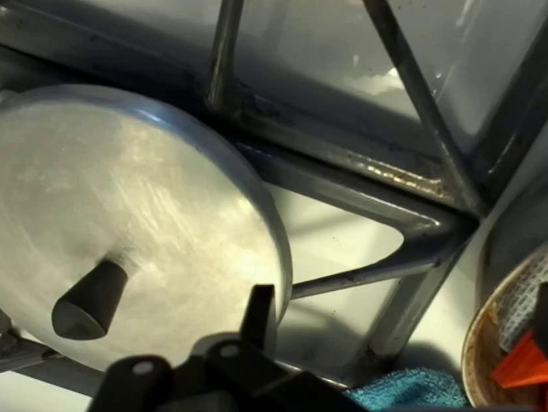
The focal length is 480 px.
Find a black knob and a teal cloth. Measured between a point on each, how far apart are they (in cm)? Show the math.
Black knob: at (89, 301), depth ≈ 19.1 cm
Teal cloth: at (412, 389), depth ≈ 26.1 cm
Difference in the image plane ≈ 15.2 cm
Depth difference = 26.1 − 19.1 = 7.0 cm
Straight-line distance = √(difference in the image plane² + depth difference²) = √(15.2² + 7.0²) = 16.7 cm
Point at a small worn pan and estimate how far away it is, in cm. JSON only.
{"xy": [482, 351], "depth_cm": 20.0}
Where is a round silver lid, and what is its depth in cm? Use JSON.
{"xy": [155, 198], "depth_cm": 19.5}
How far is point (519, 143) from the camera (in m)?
0.205
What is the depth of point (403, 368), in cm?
29.2
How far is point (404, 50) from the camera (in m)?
0.173
